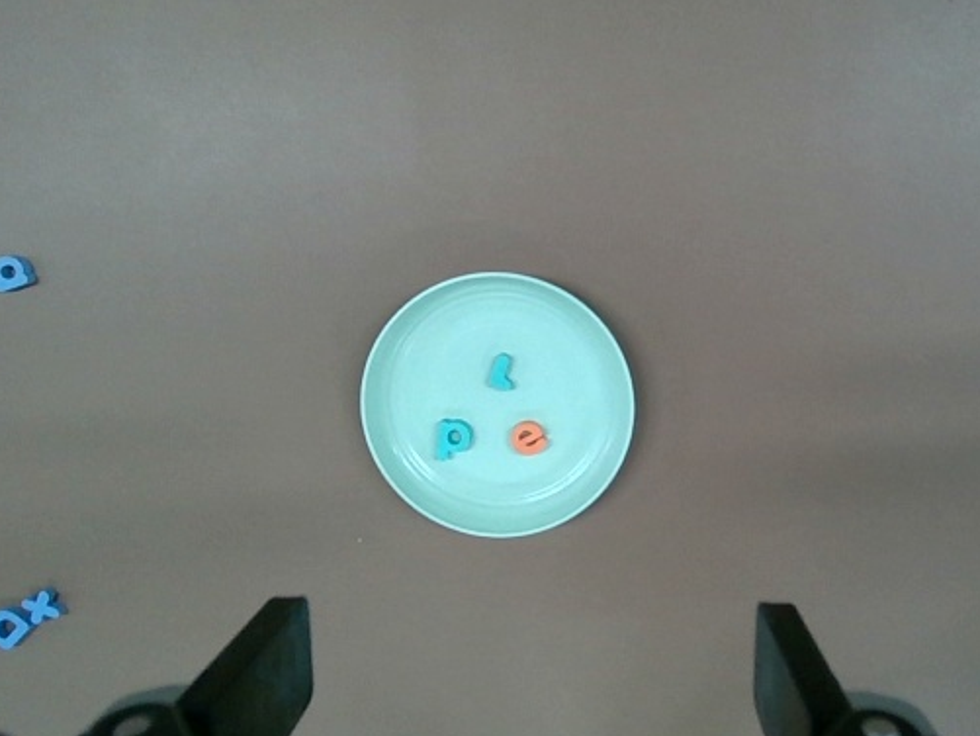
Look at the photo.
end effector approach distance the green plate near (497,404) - 0.406 m
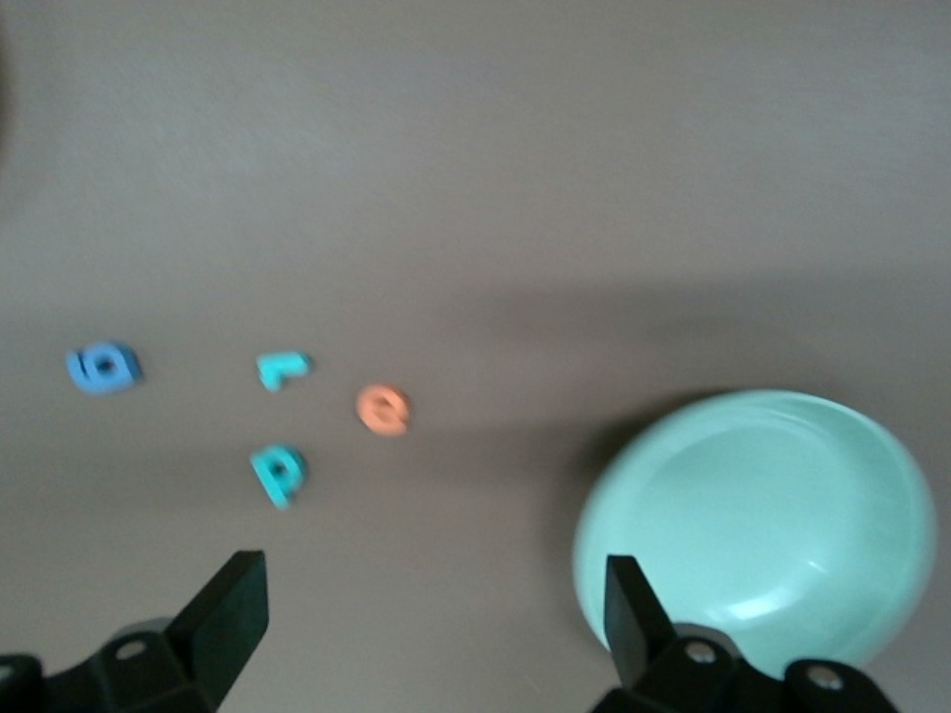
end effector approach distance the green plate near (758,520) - 0.168 m
